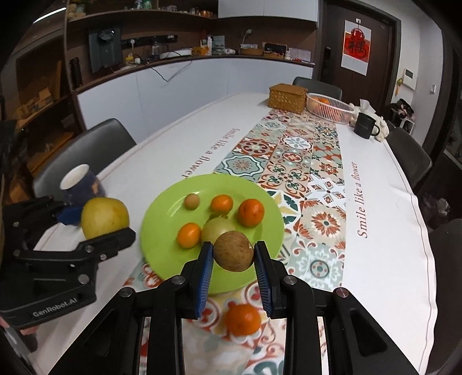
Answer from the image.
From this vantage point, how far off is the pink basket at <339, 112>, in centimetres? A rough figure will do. 63 cm
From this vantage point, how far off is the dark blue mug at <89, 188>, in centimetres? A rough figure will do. 26 cm
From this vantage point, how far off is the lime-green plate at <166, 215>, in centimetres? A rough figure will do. 28 cm
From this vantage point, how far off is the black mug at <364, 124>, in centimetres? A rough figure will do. 55 cm
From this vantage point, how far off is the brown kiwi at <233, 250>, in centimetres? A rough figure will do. 11 cm
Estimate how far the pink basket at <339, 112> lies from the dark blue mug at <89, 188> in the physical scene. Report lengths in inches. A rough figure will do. 36 in
